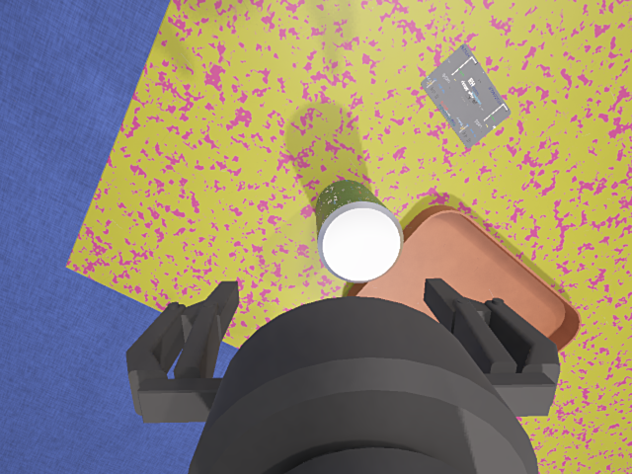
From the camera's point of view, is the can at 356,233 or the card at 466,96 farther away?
the card
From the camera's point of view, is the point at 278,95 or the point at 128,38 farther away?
the point at 128,38
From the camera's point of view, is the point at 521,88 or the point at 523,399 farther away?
the point at 521,88
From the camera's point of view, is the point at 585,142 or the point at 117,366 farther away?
the point at 117,366
